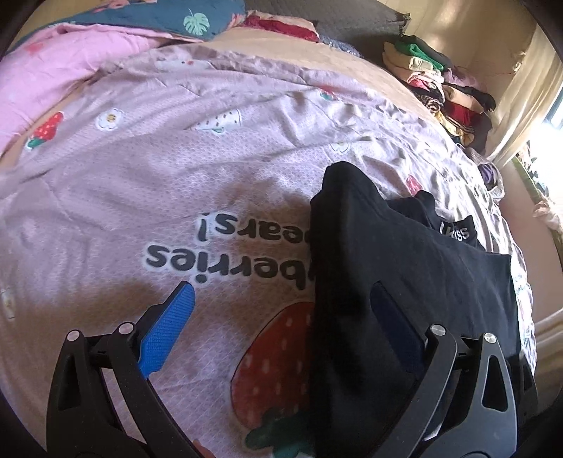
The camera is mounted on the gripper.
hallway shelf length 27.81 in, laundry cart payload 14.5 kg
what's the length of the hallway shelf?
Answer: The hallway shelf is 27.81 in long.
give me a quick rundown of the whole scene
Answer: The view is over a bed covered in pale lavender bedding printed with strawberries and dark lettering. A black garment lies on the right side, with a pile of clothes further back near a light curtain. Black gripper jaws reach in from the bottom edge.
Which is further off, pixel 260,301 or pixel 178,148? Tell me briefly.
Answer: Probably pixel 178,148.
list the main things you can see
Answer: bed with printed bedding, black garment, pile of clothes, curtain, black gripper jaws
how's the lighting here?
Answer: soft daylight, brightest at the right edge
